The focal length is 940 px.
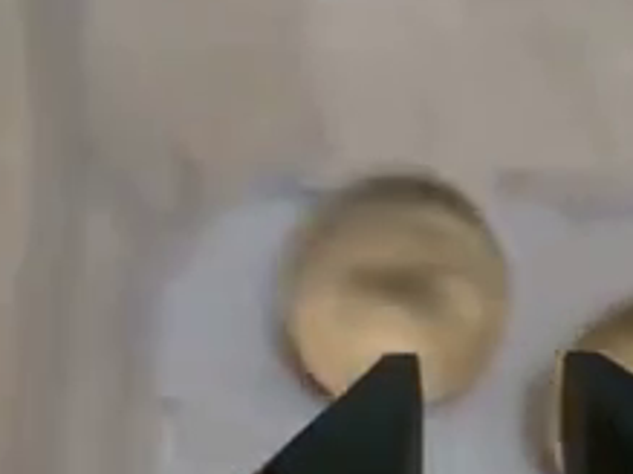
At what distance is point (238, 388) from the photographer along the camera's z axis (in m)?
0.209

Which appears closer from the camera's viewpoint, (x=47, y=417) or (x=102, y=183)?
(x=47, y=417)

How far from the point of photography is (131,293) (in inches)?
8.50

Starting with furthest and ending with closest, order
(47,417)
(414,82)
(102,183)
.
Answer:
(414,82)
(102,183)
(47,417)

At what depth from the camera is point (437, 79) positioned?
25.0 cm

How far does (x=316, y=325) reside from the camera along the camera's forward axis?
0.209 m

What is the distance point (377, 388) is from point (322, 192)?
14.2cm

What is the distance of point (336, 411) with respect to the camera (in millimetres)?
87

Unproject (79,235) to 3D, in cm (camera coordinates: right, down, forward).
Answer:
(-5.4, 0.0, 22.0)

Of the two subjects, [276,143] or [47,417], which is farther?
[276,143]

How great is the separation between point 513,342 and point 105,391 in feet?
0.307

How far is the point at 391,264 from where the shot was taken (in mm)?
205

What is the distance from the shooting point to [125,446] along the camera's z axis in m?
0.202

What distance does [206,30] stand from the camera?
248 mm

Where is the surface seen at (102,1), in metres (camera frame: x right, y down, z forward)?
(-0.055, -0.061, 0.247)

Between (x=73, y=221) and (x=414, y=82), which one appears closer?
(x=73, y=221)

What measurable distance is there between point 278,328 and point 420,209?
4.3cm

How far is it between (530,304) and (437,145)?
4.8cm

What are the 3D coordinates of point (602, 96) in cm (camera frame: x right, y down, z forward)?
(8.0, -3.9, 25.4)

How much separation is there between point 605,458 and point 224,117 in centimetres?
16.7

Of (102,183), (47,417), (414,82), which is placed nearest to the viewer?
(47,417)

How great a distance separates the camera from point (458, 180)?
0.781 ft

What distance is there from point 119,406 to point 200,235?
0.143ft
